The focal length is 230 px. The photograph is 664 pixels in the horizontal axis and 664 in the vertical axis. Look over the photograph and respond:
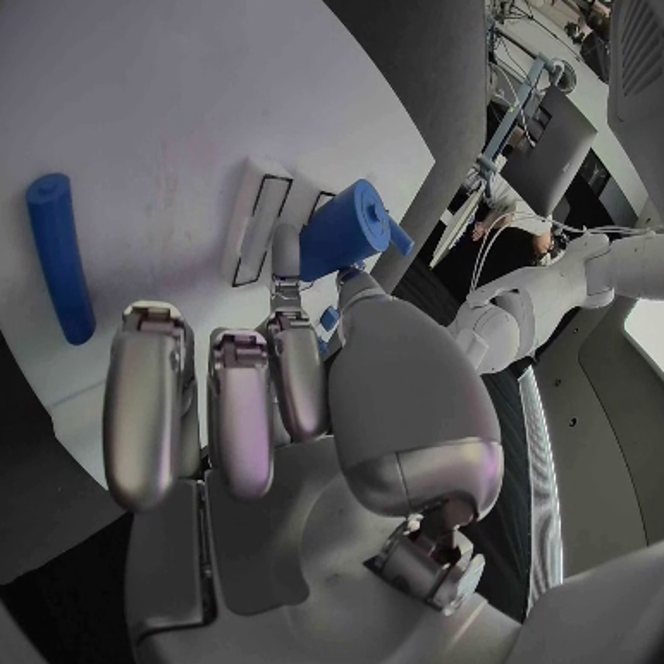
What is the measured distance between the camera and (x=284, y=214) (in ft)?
0.365

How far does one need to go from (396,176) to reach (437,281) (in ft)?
8.102

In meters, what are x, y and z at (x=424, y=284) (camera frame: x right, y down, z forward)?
(0.903, -0.358, 2.136)

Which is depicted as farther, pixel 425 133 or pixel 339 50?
pixel 425 133

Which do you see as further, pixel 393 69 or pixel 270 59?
pixel 393 69

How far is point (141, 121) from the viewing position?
0.044 metres

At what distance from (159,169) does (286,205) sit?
0.062 metres

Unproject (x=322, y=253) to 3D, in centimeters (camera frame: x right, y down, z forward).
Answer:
(-0.5, -3.3, 11.9)

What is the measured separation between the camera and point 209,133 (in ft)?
0.214

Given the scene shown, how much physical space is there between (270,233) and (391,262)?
37.6 centimetres

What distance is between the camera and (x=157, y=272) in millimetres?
86

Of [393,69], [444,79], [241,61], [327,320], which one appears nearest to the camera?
[241,61]

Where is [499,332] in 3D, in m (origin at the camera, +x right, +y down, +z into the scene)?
(0.246, 0.006, 0.288)

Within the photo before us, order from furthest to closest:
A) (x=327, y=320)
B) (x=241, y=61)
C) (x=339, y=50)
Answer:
1. (x=327, y=320)
2. (x=339, y=50)
3. (x=241, y=61)

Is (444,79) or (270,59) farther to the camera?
(444,79)

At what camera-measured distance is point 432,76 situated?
139mm

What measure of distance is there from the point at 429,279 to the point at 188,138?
249.3 cm

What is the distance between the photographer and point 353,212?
0.336ft

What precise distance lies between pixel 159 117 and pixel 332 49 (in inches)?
3.15

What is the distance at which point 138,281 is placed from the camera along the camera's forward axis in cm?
8.0

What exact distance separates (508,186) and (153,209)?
1.636m

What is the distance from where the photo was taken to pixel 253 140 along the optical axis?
3.20 inches

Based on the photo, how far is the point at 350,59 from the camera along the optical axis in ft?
0.272
